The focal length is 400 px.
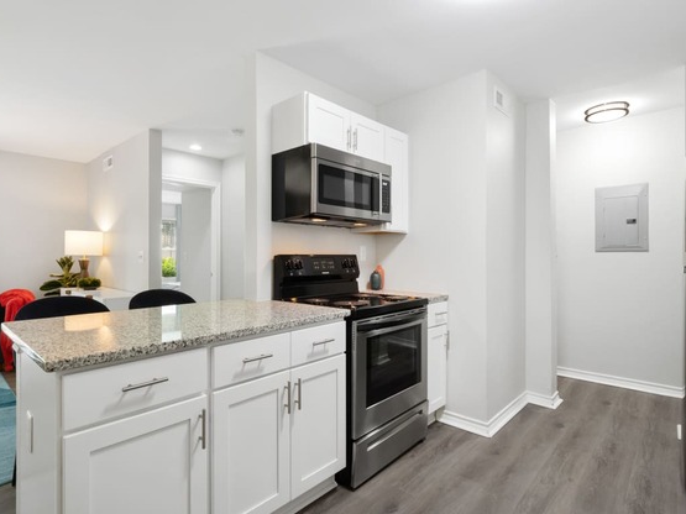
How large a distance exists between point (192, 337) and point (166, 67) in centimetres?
218

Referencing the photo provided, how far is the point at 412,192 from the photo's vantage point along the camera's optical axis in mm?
3167

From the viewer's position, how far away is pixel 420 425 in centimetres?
254

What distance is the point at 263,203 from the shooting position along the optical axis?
2480 mm

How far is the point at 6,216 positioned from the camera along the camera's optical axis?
16.0 feet

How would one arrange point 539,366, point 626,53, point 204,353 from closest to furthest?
point 204,353
point 626,53
point 539,366

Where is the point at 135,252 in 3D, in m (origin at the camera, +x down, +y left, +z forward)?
(-0.05, 2.27, 4.26)

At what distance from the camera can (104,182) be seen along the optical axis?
4.98m

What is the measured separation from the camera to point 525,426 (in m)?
2.87

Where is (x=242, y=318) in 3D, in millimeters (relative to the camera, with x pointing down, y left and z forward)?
(275, 452, 1775)

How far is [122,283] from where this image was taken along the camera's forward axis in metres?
4.50

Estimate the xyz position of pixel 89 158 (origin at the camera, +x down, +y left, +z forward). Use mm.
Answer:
(-1325, 3420, 5242)

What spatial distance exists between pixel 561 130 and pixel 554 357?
2269 mm

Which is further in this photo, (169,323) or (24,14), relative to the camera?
(24,14)

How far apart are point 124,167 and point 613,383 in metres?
5.51

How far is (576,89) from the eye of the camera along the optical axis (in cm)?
311

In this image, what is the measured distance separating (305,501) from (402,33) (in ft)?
8.31

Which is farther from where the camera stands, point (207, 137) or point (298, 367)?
point (207, 137)

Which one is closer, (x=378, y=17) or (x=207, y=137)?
(x=378, y=17)

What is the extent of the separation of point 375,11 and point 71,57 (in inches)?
78.4

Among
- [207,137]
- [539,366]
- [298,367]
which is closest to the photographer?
[298,367]

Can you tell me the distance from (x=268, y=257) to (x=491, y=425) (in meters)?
1.89

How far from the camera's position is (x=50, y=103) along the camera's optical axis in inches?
130
